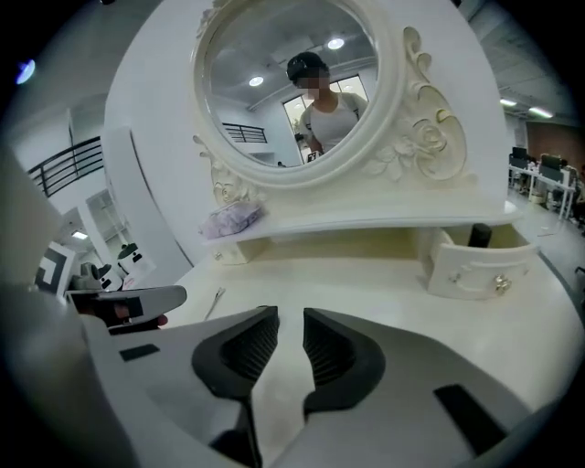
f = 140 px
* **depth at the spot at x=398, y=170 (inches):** 8.0
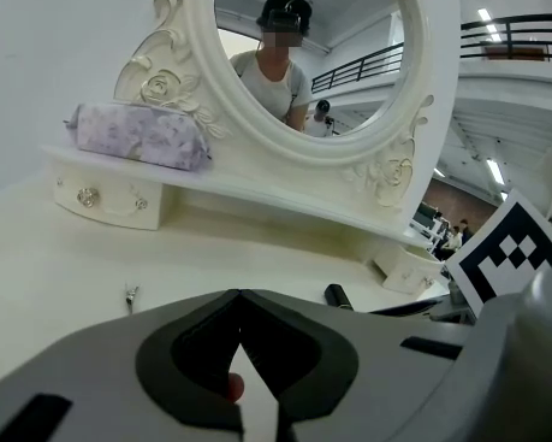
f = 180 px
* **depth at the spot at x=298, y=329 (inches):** 2.8
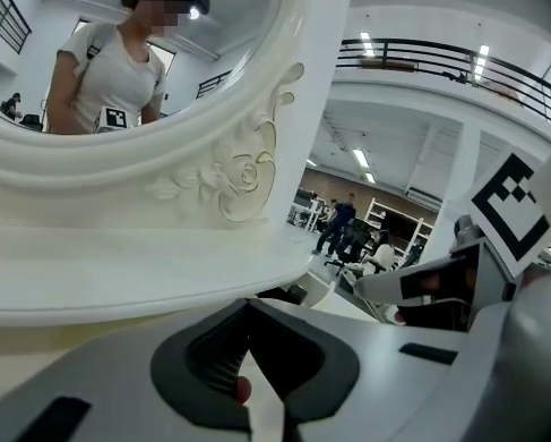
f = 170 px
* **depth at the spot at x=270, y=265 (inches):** 8.7
